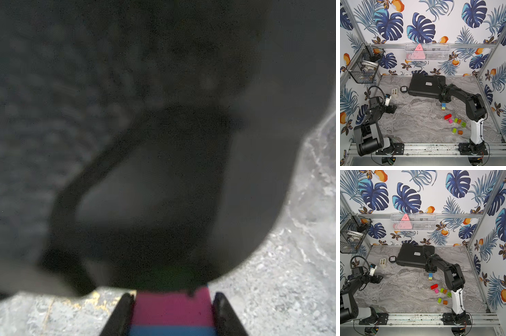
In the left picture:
depth of the surface at <281, 271>
A: 0.12 metres B: 0.08 metres

A

Which one is more distant from the lens: the surface at <333, 153> or the surface at <204, 309>?
A: the surface at <204, 309> B: the surface at <333, 153>

B

Taking depth into account, what's the distance between the surface at <204, 309> and the surface at <135, 328>?
A: 0.08 metres B: 0.16 metres C: 0.02 metres D: 0.04 metres

C

Say the depth of the surface at <269, 288>.
A: 0.50 metres B: 0.12 metres C: 0.24 metres D: 0.06 metres

B

In this picture, how far from the camera is the surface at <239, 328>?
A: 0.03 metres B: 0.02 metres C: 0.07 metres D: 0.01 metres

C

What's the depth to the surface at <135, 328>?
A: 0.52 metres B: 0.14 metres C: 0.27 metres D: 0.07 metres

D

